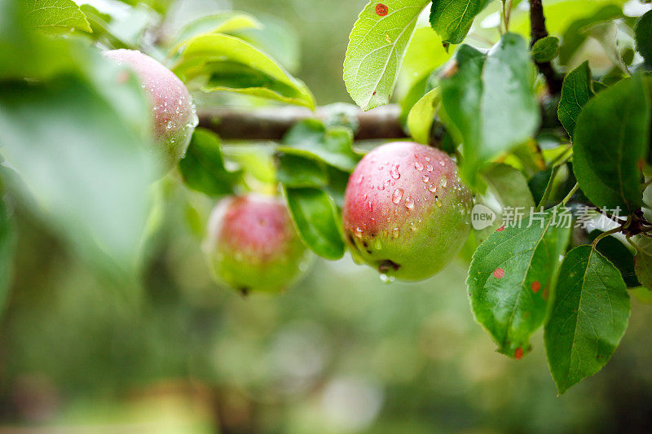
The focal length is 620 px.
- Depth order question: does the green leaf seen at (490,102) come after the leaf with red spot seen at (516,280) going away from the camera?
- nope
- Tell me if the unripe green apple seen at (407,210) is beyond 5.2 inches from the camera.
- yep
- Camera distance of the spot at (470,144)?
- 23.1 centimeters
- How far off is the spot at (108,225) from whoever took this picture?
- 18.7 centimeters
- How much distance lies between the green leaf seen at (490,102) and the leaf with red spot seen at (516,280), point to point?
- 8.7 centimeters
